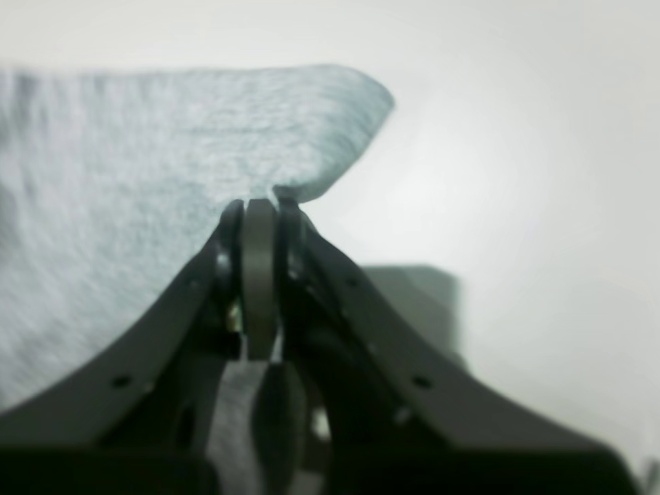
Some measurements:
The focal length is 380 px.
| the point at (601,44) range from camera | 13 centimeters. |
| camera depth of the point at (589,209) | 12 centimeters. |
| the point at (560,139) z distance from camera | 13 centimeters. |
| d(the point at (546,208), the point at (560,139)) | 2 centimeters. |
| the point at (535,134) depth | 13 centimeters. |
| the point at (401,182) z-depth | 13 centimeters. |
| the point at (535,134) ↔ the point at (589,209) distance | 3 centimeters. |
